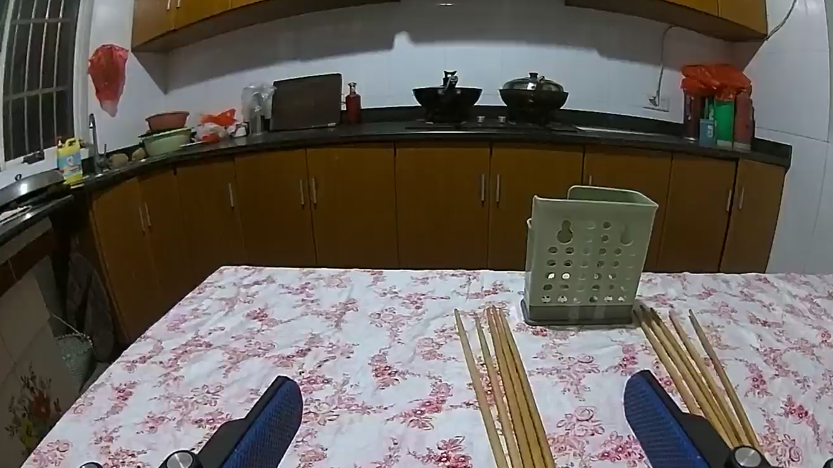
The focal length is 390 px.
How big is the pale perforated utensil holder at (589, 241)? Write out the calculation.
Real size ≈ 15.7 cm
Edge pixels: (584, 323), (595, 187)
Size in pixels = √((595 - 584)² + (323 - 187)²) = 136 px
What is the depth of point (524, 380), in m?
0.333
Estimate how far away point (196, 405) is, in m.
0.272
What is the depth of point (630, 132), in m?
1.928
